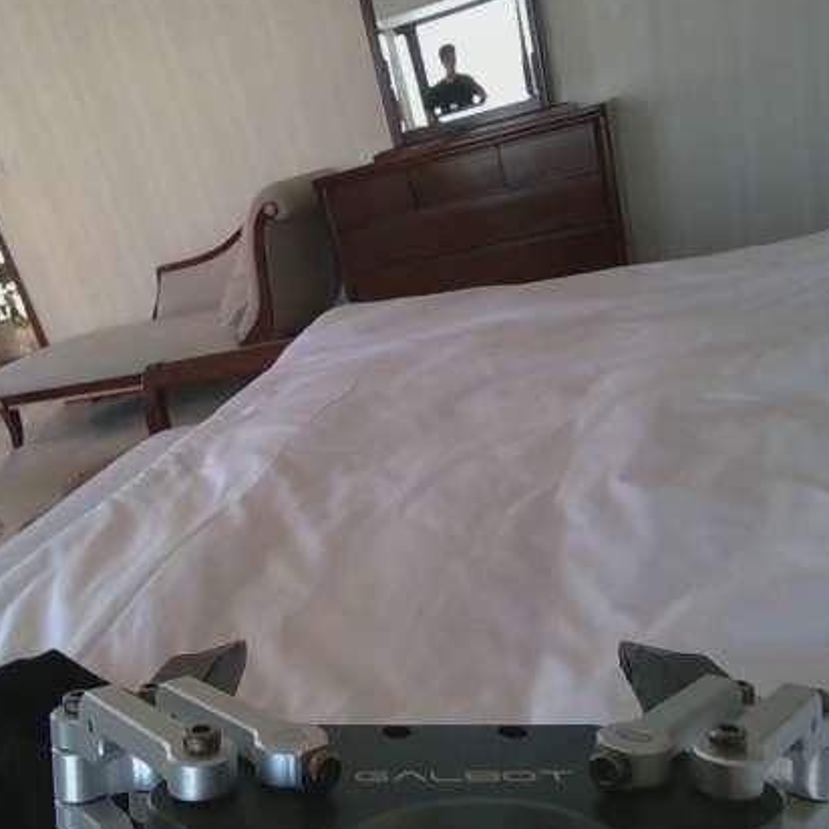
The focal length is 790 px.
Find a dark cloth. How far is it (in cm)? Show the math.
Location: (457, 93)
Endpoints: (427, 102), (479, 87)
Apparent span = sqrt((479 - 427)^2 + (102 - 87)^2) = 54 px
Physical span ≈ 22.2 cm
Distance from the camera = focal length * physical span / apparent span = 790 * 22.2 / 54 = 324.8 cm
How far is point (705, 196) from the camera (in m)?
3.164
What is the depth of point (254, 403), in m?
1.317
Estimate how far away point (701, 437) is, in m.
0.759
